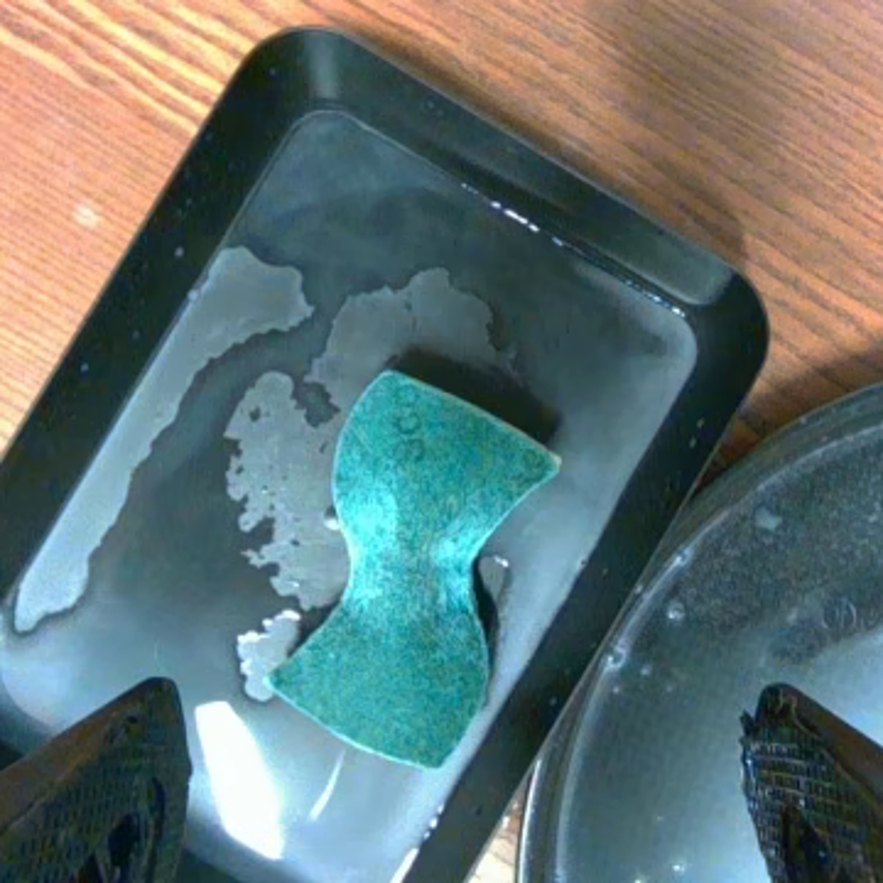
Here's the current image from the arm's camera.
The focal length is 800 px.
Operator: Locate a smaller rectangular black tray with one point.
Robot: [121, 396]
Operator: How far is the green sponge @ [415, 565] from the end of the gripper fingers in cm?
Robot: 16.2 cm.
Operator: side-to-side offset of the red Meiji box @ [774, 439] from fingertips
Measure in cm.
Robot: Not found.
